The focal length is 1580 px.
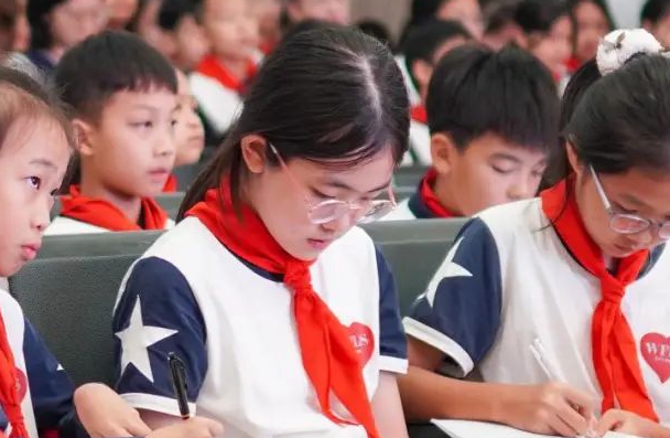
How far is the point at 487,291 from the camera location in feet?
7.81

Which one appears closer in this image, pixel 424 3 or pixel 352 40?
pixel 352 40

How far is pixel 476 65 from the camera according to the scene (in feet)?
10.4

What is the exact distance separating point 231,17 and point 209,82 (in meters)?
0.56

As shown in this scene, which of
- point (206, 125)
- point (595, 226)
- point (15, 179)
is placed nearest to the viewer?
point (15, 179)

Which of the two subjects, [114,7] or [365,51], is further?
[114,7]

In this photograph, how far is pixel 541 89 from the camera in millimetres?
3091

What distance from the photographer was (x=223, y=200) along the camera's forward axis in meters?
2.14

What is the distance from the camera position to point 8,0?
599 centimetres

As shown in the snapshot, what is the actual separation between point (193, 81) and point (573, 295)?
373 cm

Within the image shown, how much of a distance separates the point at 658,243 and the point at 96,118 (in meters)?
1.26

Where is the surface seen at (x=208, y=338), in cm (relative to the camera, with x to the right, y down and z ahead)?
(-16, 15, 206)

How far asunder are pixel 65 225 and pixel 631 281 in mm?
1111

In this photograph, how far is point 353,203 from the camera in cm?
205

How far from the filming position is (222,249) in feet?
6.90

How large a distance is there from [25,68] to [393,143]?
0.53m

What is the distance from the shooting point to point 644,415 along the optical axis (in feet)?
7.71

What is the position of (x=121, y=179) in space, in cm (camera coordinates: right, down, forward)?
(-41, -8, 306)

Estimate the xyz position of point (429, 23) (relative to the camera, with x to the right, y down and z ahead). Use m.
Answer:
(0.35, -0.73, 5.89)

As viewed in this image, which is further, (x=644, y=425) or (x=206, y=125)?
(x=206, y=125)

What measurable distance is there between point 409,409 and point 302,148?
52cm

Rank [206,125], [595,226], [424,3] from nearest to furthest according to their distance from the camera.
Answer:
[595,226] → [206,125] → [424,3]

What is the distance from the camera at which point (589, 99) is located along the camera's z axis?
229cm
